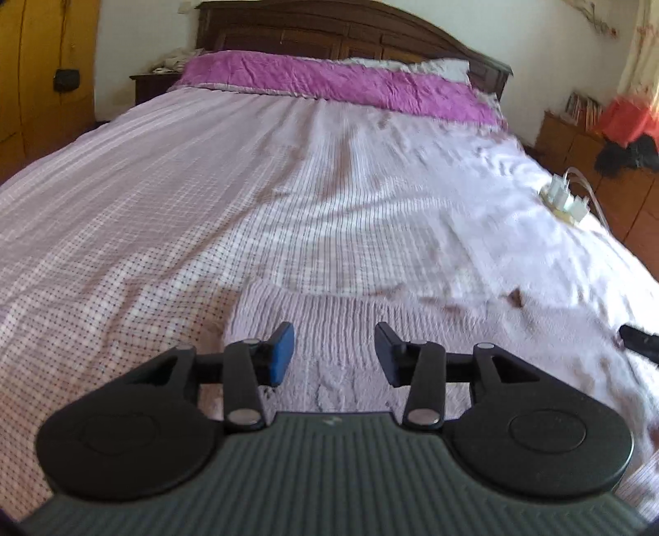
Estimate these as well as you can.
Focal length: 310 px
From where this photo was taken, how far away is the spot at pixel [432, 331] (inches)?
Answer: About 9.9 inches from the camera.
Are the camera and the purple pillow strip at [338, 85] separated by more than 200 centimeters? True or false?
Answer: False
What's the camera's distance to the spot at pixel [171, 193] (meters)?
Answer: Depth: 0.377 meters.
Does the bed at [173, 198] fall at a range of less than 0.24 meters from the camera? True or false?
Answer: False
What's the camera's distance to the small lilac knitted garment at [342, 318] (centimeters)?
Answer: 24.5 centimeters, roughly.
